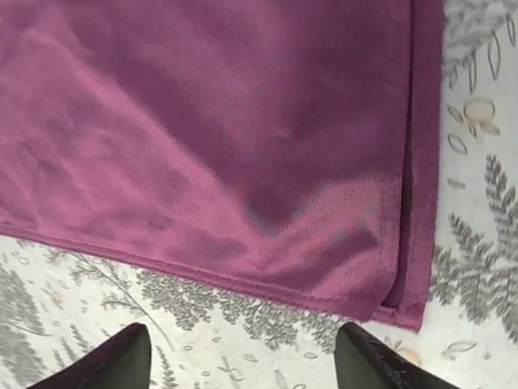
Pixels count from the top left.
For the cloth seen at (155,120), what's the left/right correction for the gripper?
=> 36mm to the left
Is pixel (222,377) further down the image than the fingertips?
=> yes
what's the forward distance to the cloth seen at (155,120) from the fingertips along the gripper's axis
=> 104mm
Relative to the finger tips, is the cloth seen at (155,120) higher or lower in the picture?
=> higher
